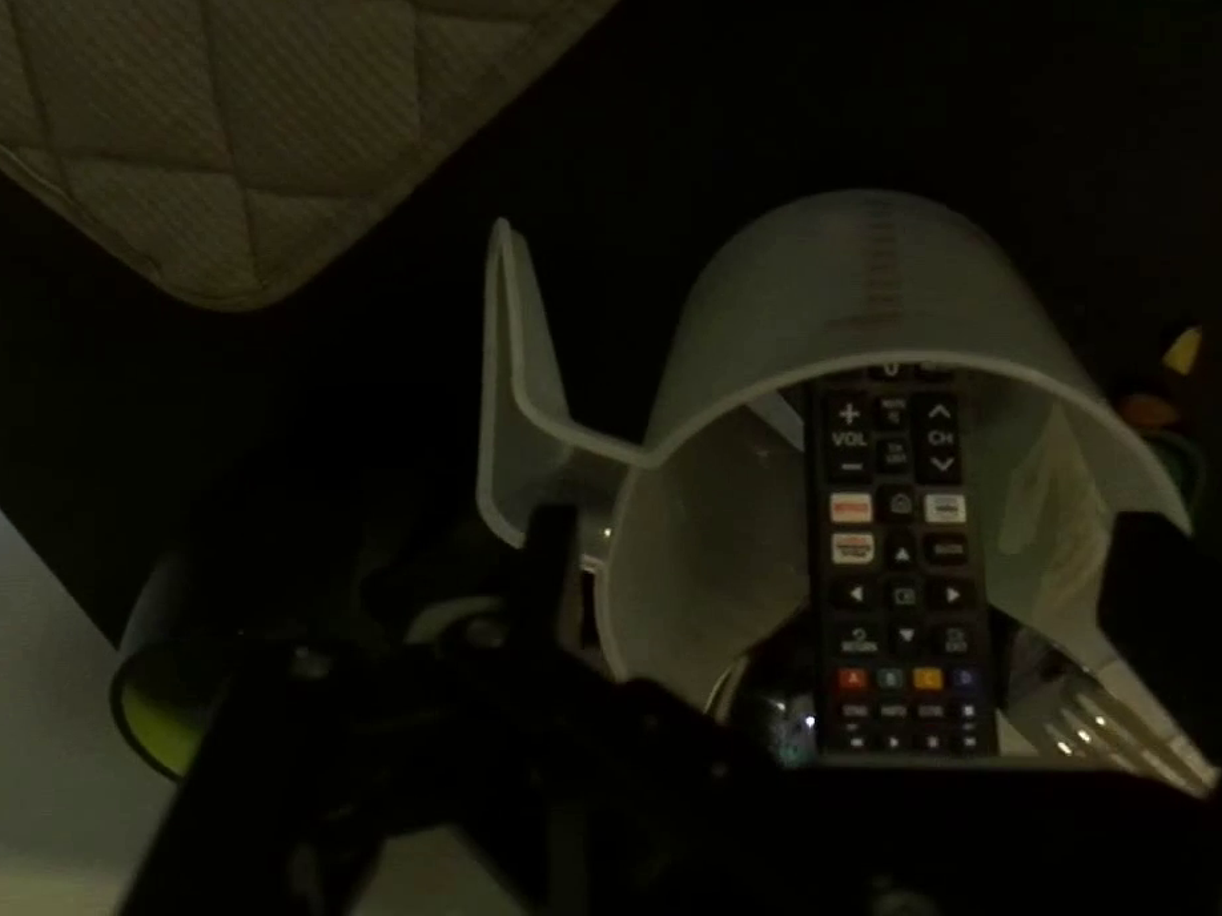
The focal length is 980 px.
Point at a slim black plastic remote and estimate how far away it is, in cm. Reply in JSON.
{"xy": [893, 561], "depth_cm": 23.5}
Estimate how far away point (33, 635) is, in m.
0.465
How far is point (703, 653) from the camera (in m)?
0.248
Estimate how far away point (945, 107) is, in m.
0.259
